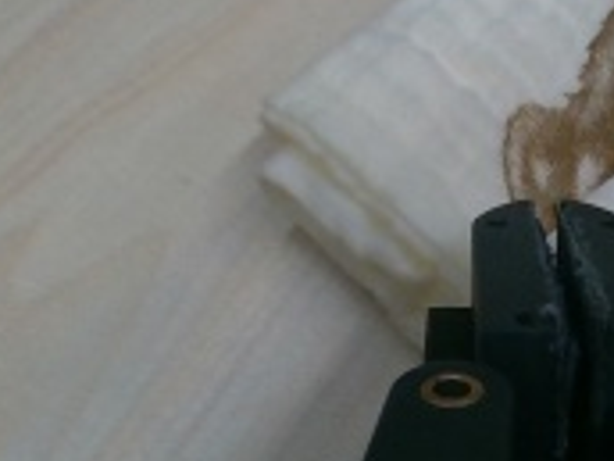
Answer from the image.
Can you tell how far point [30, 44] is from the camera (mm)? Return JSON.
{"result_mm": 174}
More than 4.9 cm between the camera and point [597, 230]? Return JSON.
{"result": true}
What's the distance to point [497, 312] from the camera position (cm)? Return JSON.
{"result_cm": 7.8}
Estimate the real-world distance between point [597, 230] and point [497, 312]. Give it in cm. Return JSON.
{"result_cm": 2.1}
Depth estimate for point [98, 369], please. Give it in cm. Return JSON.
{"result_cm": 14.2}
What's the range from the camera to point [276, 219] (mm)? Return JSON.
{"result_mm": 147}
